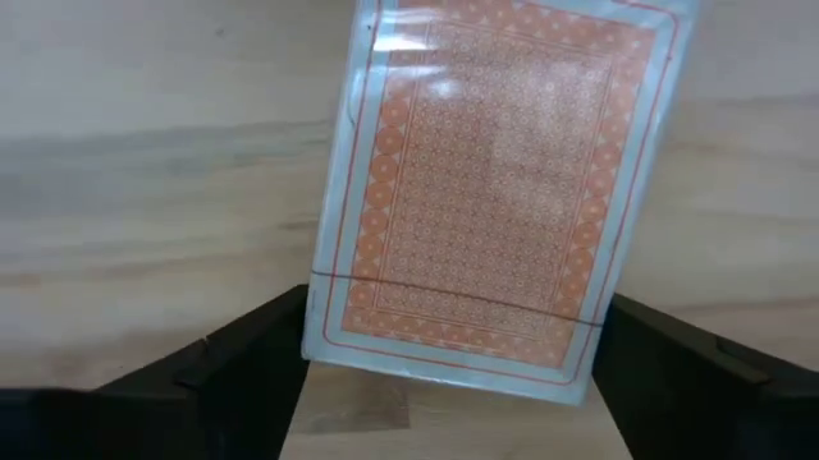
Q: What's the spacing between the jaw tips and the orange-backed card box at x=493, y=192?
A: 1.5 inches.
